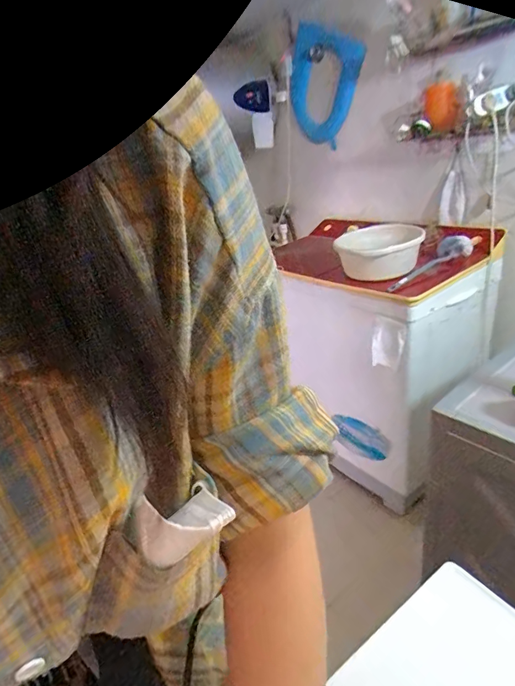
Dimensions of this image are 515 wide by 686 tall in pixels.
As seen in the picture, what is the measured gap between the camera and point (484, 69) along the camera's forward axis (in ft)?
3.327

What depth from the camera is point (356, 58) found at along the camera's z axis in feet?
4.269

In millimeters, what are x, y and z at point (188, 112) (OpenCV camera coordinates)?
(-31, -104, 183)

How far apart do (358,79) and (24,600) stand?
5.139ft

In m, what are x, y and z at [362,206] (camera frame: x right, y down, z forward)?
(0.379, -0.492, 1.464)

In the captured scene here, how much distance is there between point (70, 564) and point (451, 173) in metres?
1.320

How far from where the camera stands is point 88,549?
0.586ft

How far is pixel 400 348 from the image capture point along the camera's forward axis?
3.647 ft

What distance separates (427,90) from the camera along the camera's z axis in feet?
3.808

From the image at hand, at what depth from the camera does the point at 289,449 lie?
0.245m

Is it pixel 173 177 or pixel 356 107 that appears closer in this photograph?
pixel 173 177

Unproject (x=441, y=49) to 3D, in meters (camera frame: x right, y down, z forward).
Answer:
(0.483, -0.770, 1.067)

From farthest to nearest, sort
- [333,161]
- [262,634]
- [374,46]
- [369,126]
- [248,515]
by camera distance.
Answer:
[333,161], [369,126], [374,46], [262,634], [248,515]

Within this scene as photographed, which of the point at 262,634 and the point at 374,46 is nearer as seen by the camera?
the point at 262,634

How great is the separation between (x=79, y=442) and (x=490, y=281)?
1.262 meters

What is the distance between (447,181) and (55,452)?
4.384 ft

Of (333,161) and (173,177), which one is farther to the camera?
(333,161)

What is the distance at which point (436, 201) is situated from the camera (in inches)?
49.54

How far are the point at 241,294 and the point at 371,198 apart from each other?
52.53 inches

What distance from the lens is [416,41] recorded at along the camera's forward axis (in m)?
1.101

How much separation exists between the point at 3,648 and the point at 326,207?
5.538ft

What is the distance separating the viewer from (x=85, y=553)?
17.9cm

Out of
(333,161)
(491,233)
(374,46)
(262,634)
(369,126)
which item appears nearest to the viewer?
(262,634)
